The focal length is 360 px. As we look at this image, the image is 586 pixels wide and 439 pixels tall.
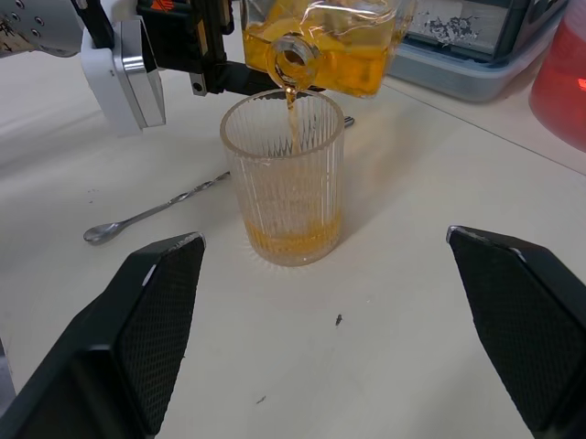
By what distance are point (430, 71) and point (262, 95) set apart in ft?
0.729

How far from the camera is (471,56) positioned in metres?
0.339

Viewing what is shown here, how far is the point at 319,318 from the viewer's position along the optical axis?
0.706 feet

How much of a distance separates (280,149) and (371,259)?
0.095m

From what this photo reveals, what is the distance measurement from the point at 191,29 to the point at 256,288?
0.157 metres

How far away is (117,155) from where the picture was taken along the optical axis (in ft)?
1.093

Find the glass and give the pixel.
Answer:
(285,178)

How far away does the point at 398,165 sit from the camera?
0.981ft

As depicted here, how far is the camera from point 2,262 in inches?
10.07

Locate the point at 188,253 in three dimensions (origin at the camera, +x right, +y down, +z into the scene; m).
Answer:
(-0.026, 0.009, 0.090)

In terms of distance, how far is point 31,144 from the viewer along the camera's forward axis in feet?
1.160

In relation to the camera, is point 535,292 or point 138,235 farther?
point 138,235

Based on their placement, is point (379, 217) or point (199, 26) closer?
point (199, 26)

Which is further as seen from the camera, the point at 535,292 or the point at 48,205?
the point at 48,205

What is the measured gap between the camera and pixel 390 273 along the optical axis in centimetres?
23.2

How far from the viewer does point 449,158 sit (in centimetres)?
30.0

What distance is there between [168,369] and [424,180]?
254mm

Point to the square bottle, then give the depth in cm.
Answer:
(340,46), 17.8 cm

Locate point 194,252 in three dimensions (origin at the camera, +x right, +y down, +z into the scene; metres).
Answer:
(-0.026, 0.010, 0.095)
